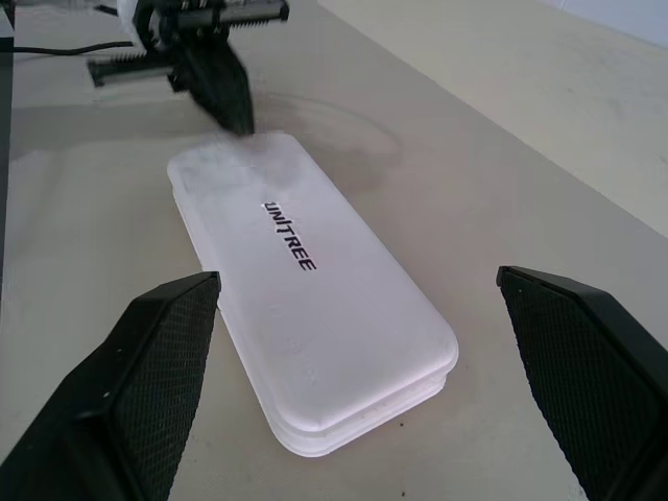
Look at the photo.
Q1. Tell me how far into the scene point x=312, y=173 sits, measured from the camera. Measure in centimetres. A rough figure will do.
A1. Roughly 26 cm.

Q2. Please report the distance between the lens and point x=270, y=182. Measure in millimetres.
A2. Roughly 255 mm.

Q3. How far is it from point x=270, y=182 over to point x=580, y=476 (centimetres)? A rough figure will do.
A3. Roughly 22 cm.

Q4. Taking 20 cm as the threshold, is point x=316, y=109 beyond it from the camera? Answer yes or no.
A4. Yes.

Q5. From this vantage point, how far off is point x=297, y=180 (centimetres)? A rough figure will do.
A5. Roughly 26 cm.

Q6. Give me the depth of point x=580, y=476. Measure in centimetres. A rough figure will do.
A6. Roughly 7 cm.

